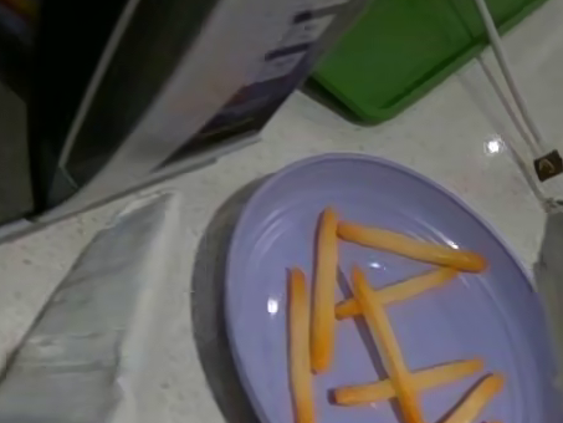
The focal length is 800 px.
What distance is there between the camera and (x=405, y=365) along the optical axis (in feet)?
1.276

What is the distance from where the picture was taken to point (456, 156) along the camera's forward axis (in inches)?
20.02

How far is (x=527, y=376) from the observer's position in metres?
0.419

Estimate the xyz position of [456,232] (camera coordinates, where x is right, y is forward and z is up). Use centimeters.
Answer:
(9.6, 44.3, -1.2)

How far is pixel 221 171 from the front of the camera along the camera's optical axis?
397 mm

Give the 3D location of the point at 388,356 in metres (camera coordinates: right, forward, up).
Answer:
(0.049, 0.373, -0.068)

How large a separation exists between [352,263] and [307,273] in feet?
0.112

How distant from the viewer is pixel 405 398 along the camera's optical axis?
0.365m

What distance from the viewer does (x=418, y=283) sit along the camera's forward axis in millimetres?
418

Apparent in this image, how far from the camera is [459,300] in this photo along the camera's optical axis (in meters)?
0.427

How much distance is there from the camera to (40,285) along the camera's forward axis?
0.306 metres

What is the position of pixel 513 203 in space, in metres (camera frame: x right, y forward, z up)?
(0.148, 0.515, 0.005)

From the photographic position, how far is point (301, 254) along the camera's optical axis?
38.3 cm
